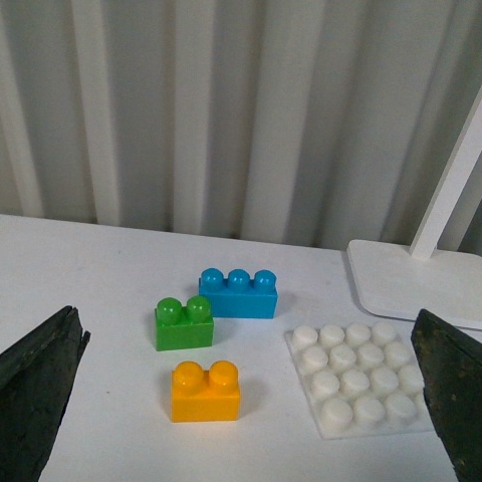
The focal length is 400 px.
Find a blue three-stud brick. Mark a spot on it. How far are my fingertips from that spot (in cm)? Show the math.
Where the fingertips would meet: pixel (245, 320), depth ≈ 10.2 cm
Blue three-stud brick: pixel (238, 293), depth ≈ 48.8 cm
Forward = object depth - fingertip depth = 48.8 - 10.2 = 38.6 cm
Right of the fingertips ≈ 3.1 cm
Down from the fingertips ≈ 3.8 cm
Total distance = sqrt(forward^2 + right^2 + down^2) = sqrt(38.6^2 + 3.1^2 + 3.8^2) = 38.9 cm
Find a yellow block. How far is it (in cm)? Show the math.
Position in the image: (206, 393)
Opposite edges: (171, 391), (240, 391)
Apparent span = 240 - 171 = 69 px
Physical span ≈ 6.4 cm
Distance = focal length * physical span / apparent span = 400 * 6.4 / 69 = 37.1 cm
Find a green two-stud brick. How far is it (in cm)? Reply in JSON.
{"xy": [184, 323], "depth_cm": 44.0}
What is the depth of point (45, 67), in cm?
61.5
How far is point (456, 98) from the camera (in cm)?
59.2
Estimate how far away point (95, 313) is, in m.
0.504
